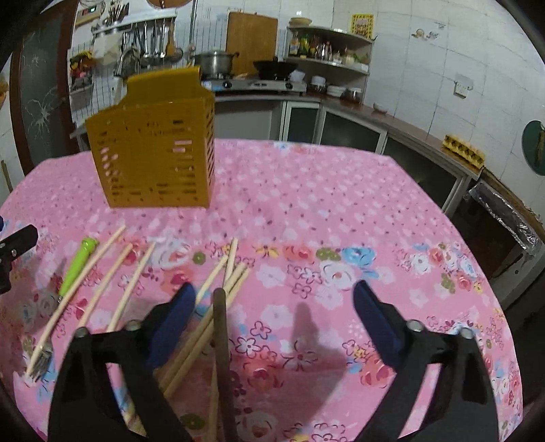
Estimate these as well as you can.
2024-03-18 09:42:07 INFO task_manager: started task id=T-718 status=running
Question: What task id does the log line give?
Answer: T-718

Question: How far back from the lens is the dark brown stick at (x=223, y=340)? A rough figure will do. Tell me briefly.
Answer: Close to 126mm.

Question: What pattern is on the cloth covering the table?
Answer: It has a pink background printed with flowers.

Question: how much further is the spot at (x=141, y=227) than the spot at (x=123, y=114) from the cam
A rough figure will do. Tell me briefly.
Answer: About 54mm.

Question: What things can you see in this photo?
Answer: A floral tablecloth on a table, several chopsticks and other utensils, a yellow basket, and a kitchen counter with pots and shelves behind.

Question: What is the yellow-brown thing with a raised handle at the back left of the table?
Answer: A basket

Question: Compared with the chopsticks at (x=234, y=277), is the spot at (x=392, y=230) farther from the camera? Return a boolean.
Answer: true

